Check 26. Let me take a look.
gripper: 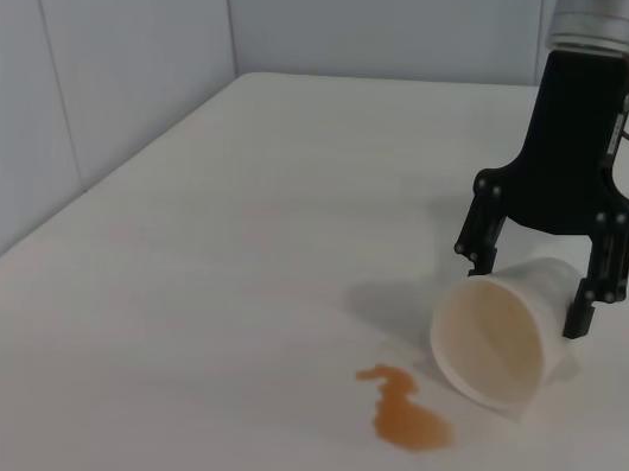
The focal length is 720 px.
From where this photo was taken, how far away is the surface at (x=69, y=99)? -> 63.3 cm
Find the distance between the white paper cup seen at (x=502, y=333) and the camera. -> 40.4 cm
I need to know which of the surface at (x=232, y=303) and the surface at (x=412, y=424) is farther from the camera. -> the surface at (x=232, y=303)
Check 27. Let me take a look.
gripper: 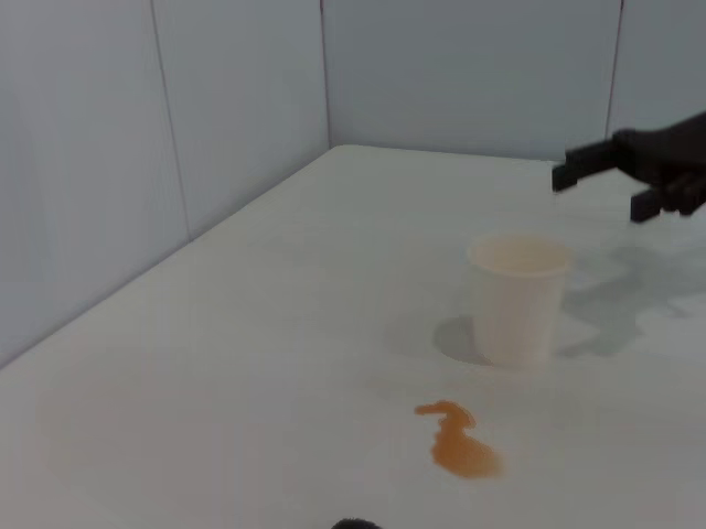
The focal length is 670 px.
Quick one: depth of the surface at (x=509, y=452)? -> 40.4 cm
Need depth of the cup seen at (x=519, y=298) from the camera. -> 44.6 cm
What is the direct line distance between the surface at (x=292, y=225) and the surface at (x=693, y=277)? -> 39.4 cm
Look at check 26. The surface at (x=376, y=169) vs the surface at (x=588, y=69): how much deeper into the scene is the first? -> 31.8 cm
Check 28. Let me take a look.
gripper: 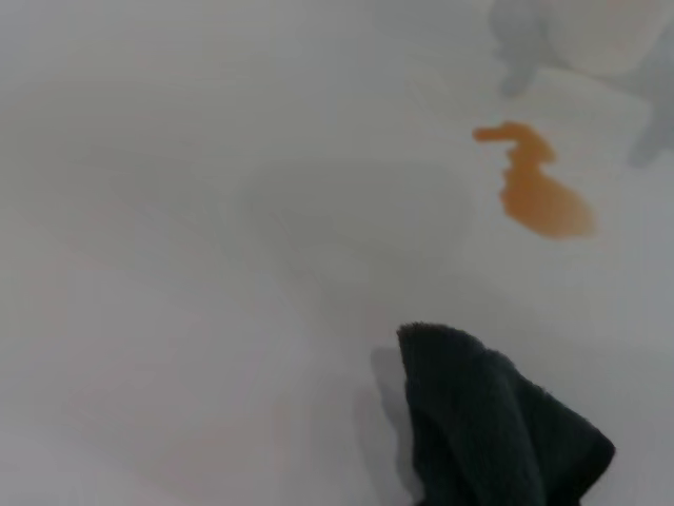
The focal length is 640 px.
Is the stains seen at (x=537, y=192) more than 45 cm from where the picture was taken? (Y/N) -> N
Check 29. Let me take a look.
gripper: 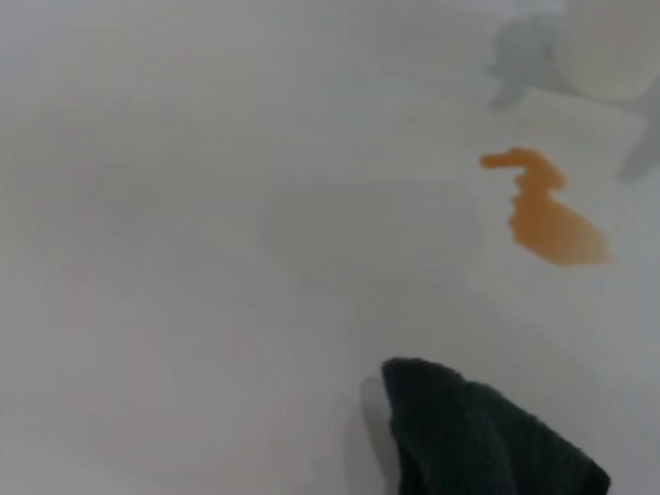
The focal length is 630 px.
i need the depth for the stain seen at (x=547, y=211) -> 28.8 cm
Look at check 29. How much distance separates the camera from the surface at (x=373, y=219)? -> 28.3 cm
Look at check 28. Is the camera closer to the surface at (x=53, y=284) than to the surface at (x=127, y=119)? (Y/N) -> Y
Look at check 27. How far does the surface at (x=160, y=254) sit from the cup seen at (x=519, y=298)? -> 36.6 cm
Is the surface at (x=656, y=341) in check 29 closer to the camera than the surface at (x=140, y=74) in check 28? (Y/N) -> Y
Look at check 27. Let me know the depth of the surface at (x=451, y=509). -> 36.4 cm
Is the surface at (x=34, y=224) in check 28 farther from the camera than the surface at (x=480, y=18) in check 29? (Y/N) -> N
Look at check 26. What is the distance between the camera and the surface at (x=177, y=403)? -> 40.9 cm
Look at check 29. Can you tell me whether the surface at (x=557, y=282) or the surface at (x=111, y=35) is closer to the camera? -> the surface at (x=557, y=282)
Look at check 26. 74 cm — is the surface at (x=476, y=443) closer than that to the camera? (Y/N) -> Y
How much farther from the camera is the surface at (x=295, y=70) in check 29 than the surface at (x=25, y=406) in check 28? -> 11.6 cm
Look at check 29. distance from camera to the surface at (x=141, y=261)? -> 26.5 cm
